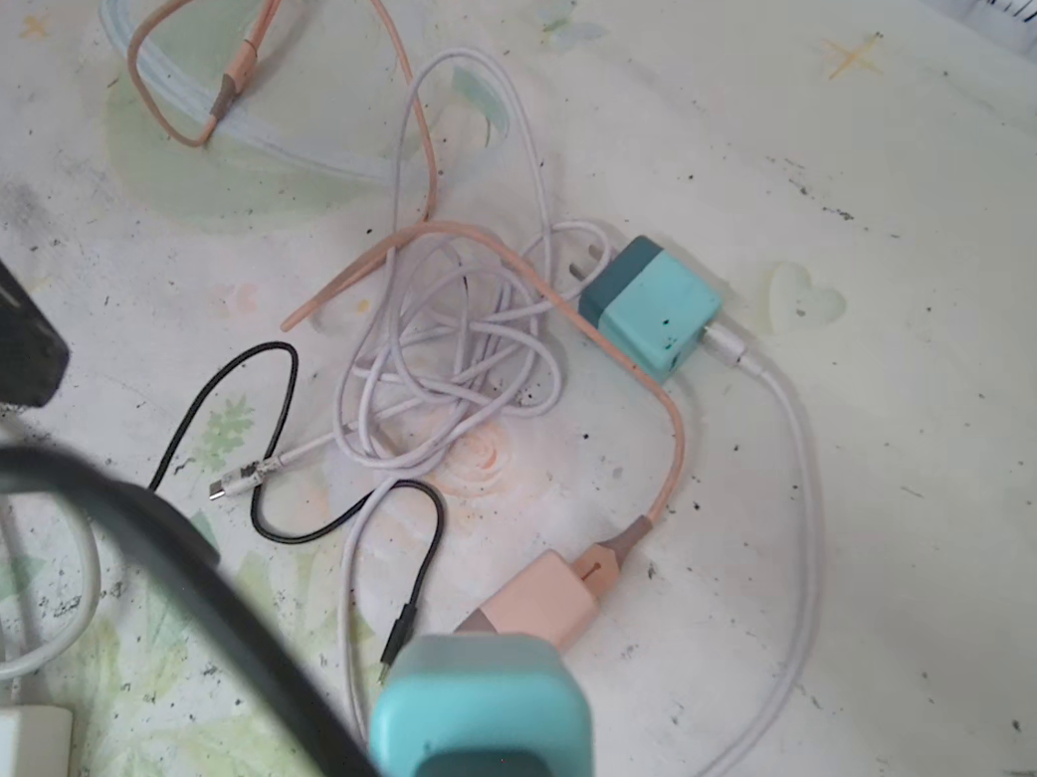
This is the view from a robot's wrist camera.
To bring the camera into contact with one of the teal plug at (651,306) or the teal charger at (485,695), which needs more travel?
the teal plug

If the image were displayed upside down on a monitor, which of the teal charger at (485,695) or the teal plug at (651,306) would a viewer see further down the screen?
the teal plug

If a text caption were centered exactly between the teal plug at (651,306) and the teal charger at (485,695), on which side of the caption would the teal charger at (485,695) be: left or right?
left

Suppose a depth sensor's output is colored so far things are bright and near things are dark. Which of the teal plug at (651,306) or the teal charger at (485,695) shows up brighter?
the teal plug

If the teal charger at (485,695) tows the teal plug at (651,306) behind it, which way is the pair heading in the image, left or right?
left

